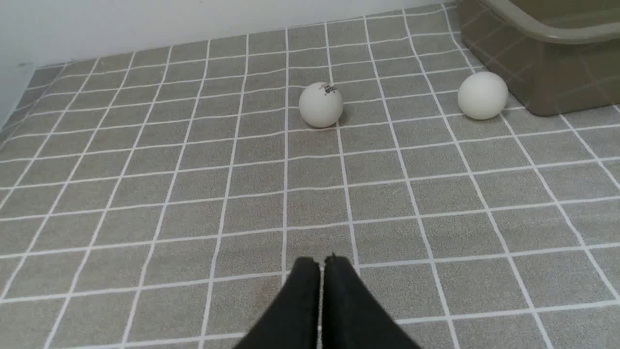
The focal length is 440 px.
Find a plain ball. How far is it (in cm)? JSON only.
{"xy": [483, 90], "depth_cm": 36.0}
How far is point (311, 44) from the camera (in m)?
0.508
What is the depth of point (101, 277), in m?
0.291
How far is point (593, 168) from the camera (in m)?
0.324
